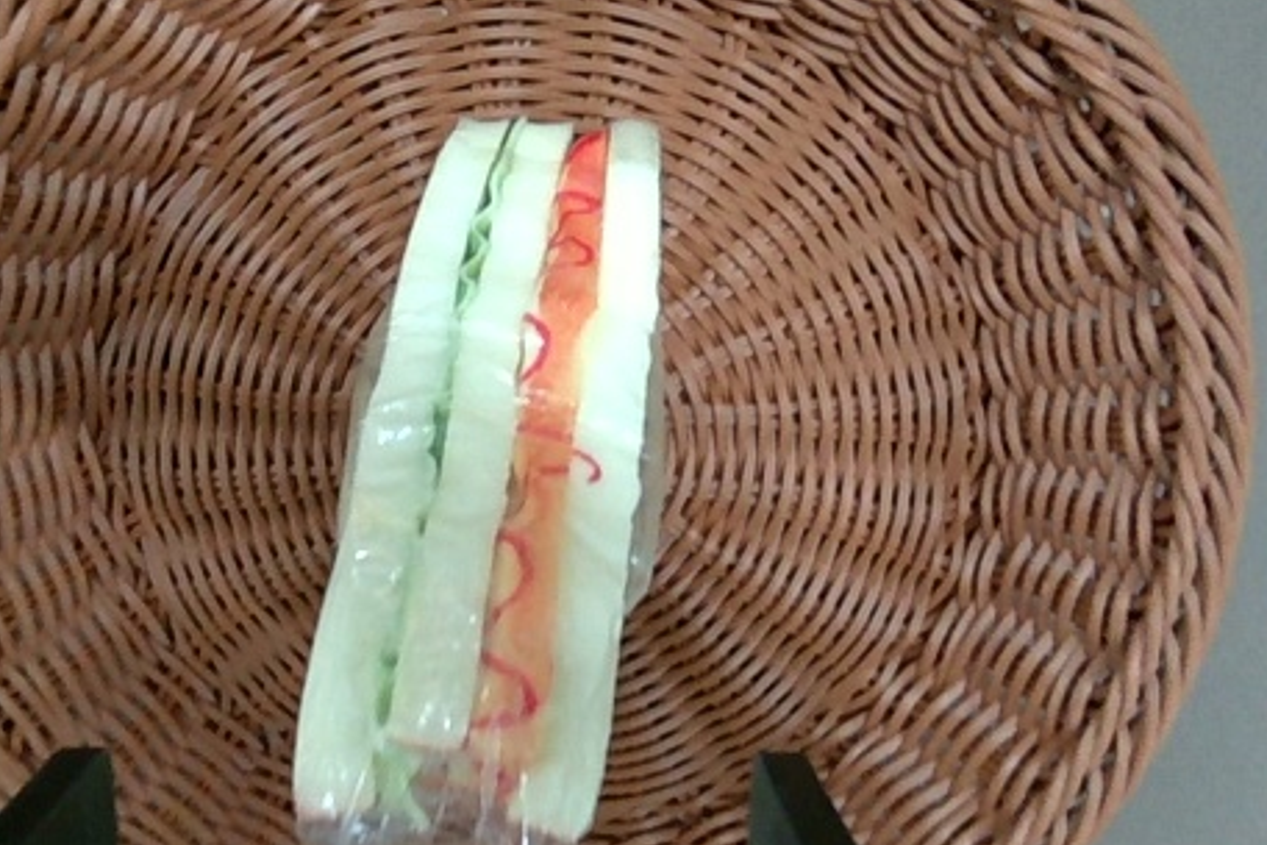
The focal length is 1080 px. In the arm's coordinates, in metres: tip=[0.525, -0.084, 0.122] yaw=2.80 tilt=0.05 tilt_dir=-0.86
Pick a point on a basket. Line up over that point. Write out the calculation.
Basket: pixel (954, 340)
Where the gripper would land: (441, 768)
Gap right in the picture ≈ 0.114 m
Gap up in the picture ≈ 0.056 m
Picture right, in the arm's axes = (cos(yaw), sin(yaw)) = (cos(2.80), sin(2.80)) = (-0.942, 0.335)
Picture up, in the arm's axes = (-sin(yaw), cos(yaw)) = (-0.335, -0.942)
Move = gap right × picture right + gap up × picture up = 0.114 × (-0.942, 0.335) + 0.056 × (-0.335, -0.942) = (-0.126, -0.015) m
Goal = tip + move = (0.525, -0.084) + (-0.126, -0.015) = (0.399, -0.099) m
Distance to move = √((-0.126)² + (-0.015)²) = 0.127 m
Lined up before moving (within 0.02 m)? 0.127 ≥ 0.02, so no
